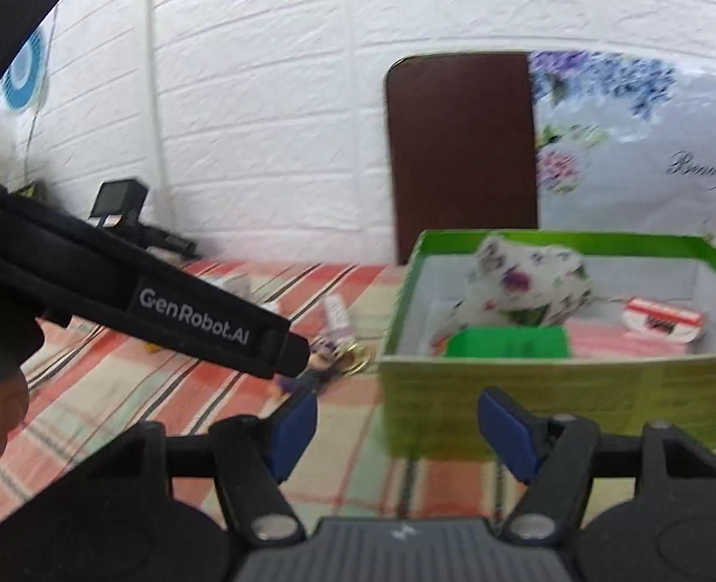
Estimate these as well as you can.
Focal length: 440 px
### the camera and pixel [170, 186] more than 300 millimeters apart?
Yes

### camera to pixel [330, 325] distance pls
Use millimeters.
375 millimeters

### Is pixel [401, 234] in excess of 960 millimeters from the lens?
No

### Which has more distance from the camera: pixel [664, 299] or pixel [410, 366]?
Pixel [664, 299]

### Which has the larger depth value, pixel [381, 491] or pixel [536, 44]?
Pixel [536, 44]

